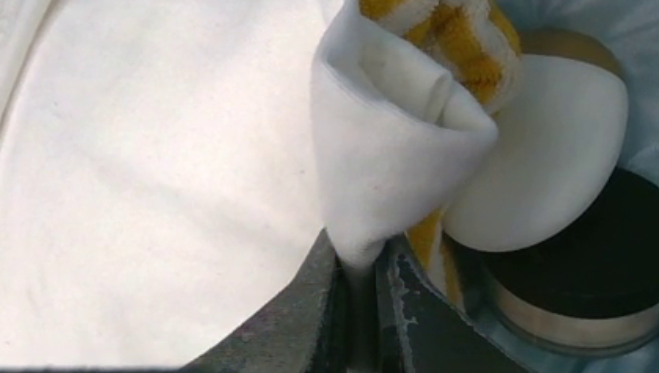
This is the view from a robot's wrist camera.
Estimate the camera's range to point (312, 279). I need it in meters. A rough figure will do. Tell me briefly.
Roughly 0.11 meters.

What's the range from the camera to point (40, 150)? I need it in meters. A rough figure will do. Answer in a sentence.
It's about 0.19 meters away.

Where along the depth axis is point (557, 276), counting from the camera? I need it in meters. A rough figure will do. Tell me briefly.
Maybe 0.19 meters.

